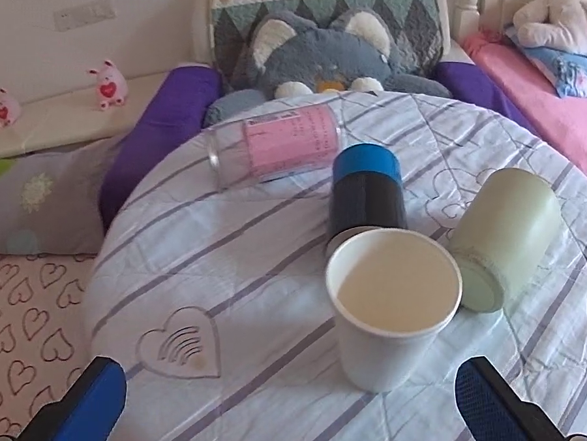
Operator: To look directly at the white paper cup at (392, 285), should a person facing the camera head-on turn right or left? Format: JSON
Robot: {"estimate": "left"}
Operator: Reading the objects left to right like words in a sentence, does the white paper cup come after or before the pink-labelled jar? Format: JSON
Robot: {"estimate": "after"}
